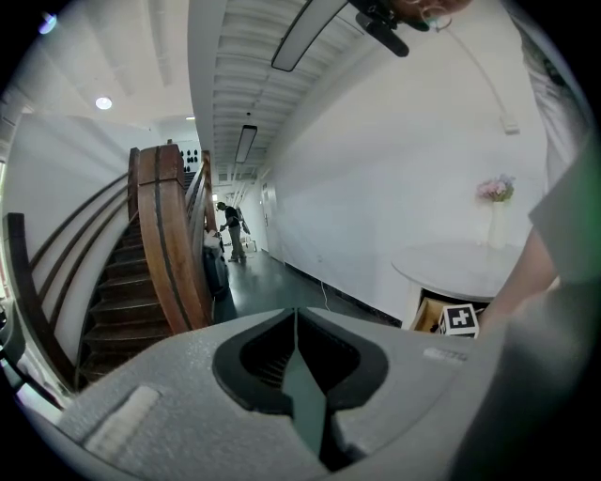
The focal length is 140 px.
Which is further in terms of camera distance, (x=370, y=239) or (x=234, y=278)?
(x=234, y=278)

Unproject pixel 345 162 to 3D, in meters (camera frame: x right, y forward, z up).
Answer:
(0.437, 1.188, 0.688)

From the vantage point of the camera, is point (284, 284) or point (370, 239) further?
point (284, 284)

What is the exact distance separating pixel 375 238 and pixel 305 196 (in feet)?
3.607

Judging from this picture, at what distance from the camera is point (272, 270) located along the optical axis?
2.810m

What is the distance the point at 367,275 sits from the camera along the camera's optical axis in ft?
3.902

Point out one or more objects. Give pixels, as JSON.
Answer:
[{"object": "person", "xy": [231, 230]}]

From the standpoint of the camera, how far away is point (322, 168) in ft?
4.834

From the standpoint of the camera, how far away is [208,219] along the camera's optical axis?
219.4 centimetres

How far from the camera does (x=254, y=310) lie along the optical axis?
58.81 inches

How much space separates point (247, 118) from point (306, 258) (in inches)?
94.59

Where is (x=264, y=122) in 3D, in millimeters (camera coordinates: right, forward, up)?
(-554, 1950, 1912)

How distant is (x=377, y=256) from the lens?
1074 mm

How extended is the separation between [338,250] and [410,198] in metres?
0.871

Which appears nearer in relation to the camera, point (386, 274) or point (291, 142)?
point (386, 274)

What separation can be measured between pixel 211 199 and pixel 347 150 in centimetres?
230.6

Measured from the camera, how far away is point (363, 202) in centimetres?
110.8

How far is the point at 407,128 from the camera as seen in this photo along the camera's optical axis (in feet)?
2.131
